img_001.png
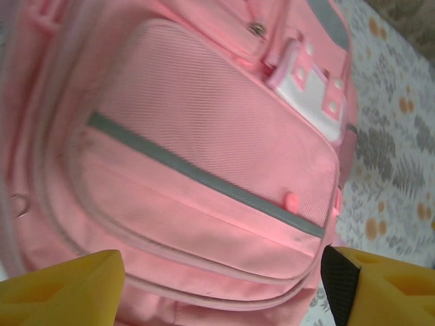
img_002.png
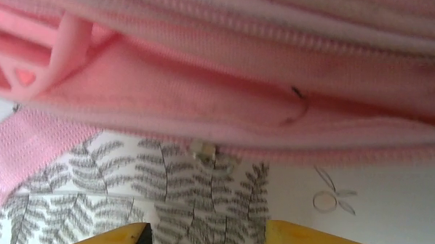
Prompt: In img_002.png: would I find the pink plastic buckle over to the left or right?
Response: Left

